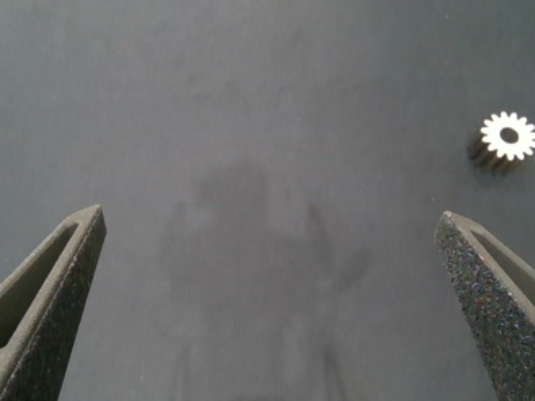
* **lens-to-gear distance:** 33.6 cm
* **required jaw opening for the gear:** 4.1 cm
